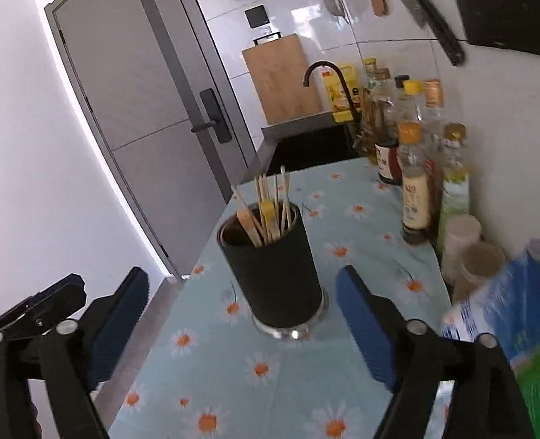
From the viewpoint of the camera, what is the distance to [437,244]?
395mm

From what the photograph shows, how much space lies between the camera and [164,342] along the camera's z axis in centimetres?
41.7

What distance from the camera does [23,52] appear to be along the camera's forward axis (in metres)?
0.887

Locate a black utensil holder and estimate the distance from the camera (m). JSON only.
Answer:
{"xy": [272, 272], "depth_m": 0.320}

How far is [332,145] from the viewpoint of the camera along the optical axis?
45.78 inches

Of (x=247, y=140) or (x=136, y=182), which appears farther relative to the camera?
(x=136, y=182)

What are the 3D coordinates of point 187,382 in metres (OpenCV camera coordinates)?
(-0.110, 0.236, 0.341)

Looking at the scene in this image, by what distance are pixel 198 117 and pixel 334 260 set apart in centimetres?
109.9

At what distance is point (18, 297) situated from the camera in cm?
89.2

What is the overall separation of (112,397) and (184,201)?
1.259 meters

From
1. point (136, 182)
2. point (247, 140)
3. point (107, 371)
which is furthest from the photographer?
point (136, 182)

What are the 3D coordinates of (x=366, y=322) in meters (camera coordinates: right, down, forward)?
(0.033, 0.035, 0.088)

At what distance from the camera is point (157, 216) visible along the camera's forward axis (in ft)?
5.522

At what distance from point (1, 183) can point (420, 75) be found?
161.7 cm

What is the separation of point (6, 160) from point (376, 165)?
156.6cm

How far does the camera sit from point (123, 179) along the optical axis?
156.2 cm

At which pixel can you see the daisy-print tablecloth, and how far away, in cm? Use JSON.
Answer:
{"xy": [289, 398], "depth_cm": 29.0}

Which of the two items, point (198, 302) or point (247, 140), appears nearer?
point (198, 302)

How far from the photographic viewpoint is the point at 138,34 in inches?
41.68
